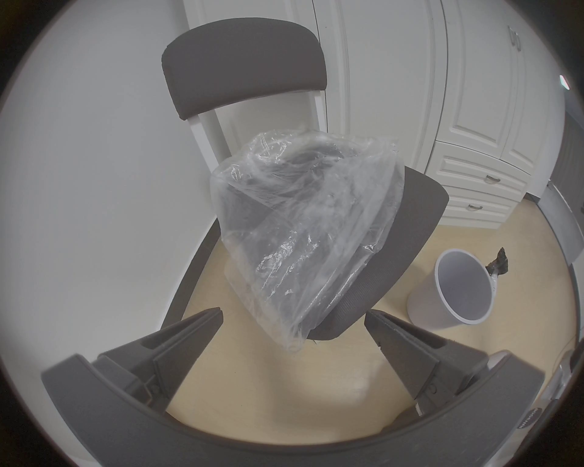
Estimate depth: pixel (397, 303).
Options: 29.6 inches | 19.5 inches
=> 19.5 inches
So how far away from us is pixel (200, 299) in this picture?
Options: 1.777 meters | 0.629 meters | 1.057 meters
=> 0.629 meters
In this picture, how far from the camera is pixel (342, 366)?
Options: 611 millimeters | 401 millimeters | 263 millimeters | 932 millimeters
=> 401 millimeters
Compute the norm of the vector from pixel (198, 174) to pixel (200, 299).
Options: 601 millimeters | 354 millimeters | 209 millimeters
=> 601 millimeters
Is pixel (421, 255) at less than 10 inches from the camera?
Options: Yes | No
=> No
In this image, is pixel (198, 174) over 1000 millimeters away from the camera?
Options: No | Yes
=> No
